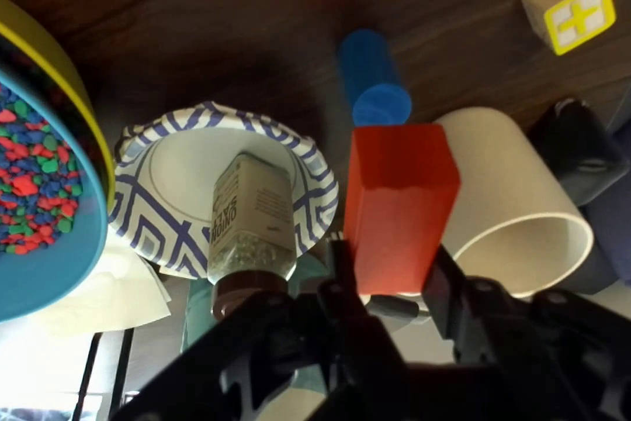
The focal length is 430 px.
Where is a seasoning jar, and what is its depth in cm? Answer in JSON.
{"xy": [251, 249], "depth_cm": 23.8}
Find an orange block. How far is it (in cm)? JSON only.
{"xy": [404, 179], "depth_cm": 13.4}
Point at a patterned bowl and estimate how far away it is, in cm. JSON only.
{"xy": [179, 151], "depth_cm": 28.2}
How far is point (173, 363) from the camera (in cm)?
9.5
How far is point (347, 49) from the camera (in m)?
0.23
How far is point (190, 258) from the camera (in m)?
0.32
